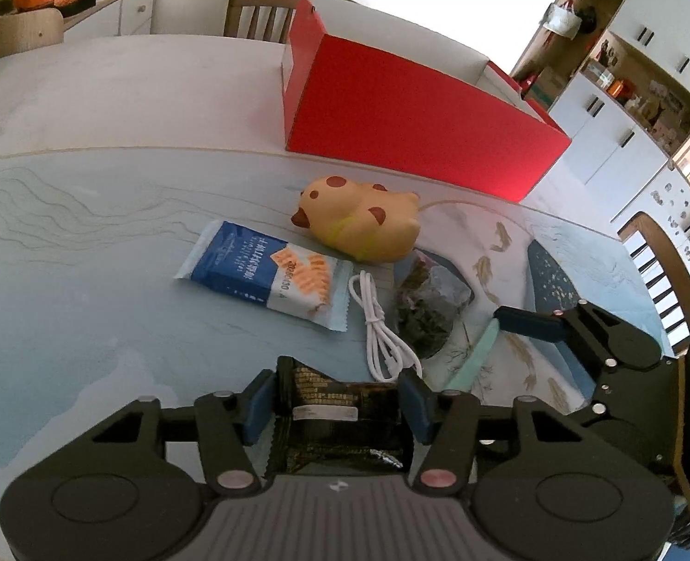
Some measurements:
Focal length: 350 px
Q1. distance from camera to pixel (152, 525)? I need it in inches.
A1. 1.5

Q2. Looking at this photo, what's the depth of the round table at (78, 273)? I need it in inches.
A2. 6.1

Q3. How far is the round table at (78, 273) away from the wooden chair at (258, 9)? I need it in inches.
A3. 38.3

Q4. What's the depth to the wooden chair at (258, 9)? I need it in inches.
A4. 29.2

Q5. Between pixel (361, 152) and pixel (208, 153), how far is it? I need it in inches.
A5. 5.1

Q6. Pixel (623, 295) or pixel (208, 153), farther from camera?
A6. pixel (623, 295)

